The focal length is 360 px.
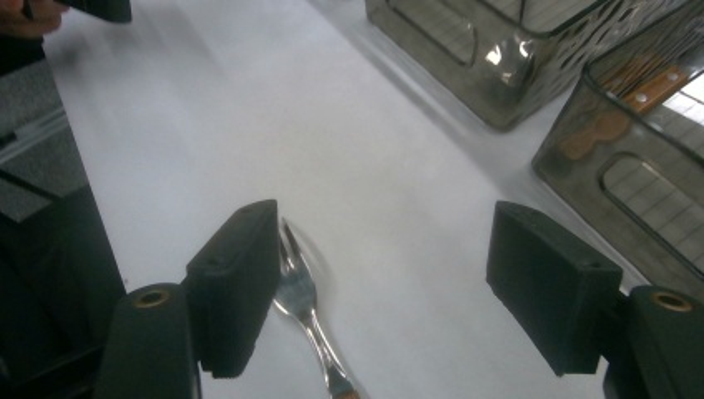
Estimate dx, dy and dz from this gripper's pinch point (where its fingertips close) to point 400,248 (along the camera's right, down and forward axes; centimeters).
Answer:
(2.0, 1.9, 9.4)

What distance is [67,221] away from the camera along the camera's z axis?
371mm

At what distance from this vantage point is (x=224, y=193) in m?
0.235

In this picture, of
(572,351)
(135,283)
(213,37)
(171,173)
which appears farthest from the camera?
(213,37)

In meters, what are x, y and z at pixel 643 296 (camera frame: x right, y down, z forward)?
(0.053, 0.017, 0.064)

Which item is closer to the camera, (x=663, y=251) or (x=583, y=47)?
(x=663, y=251)

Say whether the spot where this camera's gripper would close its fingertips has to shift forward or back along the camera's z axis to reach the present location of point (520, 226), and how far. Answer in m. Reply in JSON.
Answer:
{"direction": "back", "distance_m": 0.028}

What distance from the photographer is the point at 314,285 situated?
0.203 meters

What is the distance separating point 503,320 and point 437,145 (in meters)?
0.110

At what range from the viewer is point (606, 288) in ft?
0.219

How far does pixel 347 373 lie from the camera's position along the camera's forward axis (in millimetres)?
183

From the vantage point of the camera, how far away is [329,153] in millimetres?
239

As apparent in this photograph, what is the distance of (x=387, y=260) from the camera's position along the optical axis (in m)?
0.205

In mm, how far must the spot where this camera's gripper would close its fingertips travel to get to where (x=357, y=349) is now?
102

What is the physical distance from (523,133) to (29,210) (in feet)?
4.499

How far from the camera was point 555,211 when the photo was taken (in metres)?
0.204

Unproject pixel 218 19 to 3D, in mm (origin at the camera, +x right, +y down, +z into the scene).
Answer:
(-114, -157, 309)

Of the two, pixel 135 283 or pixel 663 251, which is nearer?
pixel 663 251

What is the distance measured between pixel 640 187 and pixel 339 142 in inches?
6.38

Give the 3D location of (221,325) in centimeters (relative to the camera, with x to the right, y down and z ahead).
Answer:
(-2.4, 2.3, 6.8)

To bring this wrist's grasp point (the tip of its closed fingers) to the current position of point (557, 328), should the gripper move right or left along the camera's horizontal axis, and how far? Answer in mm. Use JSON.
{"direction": "right", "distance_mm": 33}

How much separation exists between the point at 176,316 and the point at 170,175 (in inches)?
8.37

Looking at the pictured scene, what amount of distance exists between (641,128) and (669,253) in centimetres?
6.3

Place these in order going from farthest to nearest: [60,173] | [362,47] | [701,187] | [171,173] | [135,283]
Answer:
[60,173]
[362,47]
[171,173]
[135,283]
[701,187]

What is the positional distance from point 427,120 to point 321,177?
8.0 cm

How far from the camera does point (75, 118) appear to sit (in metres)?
0.281

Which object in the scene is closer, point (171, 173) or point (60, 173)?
point (171, 173)
